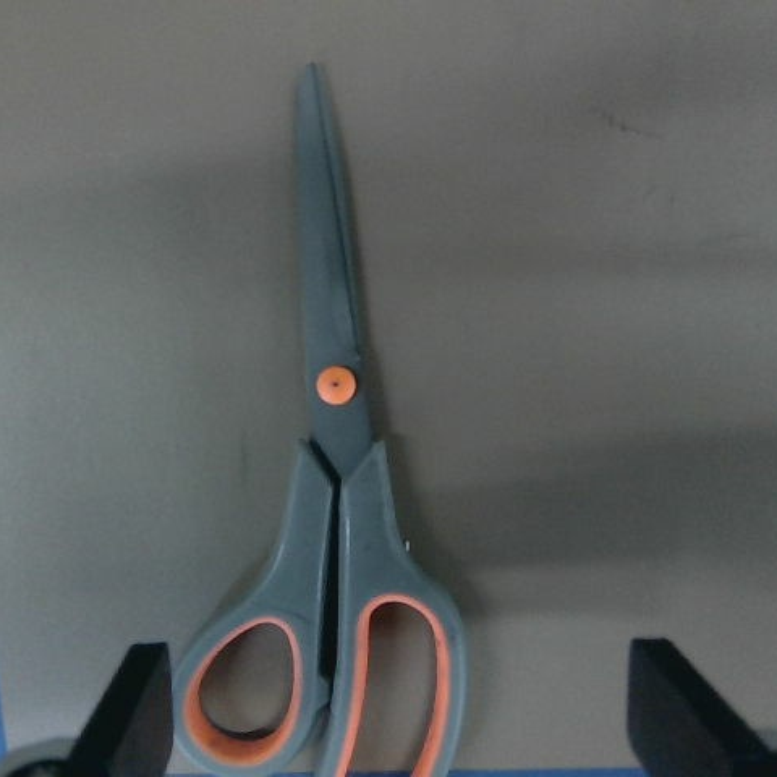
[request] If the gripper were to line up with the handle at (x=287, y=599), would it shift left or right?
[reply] Left
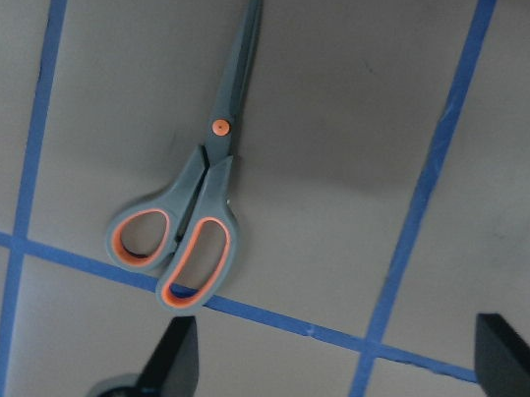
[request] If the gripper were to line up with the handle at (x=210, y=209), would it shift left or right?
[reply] Left
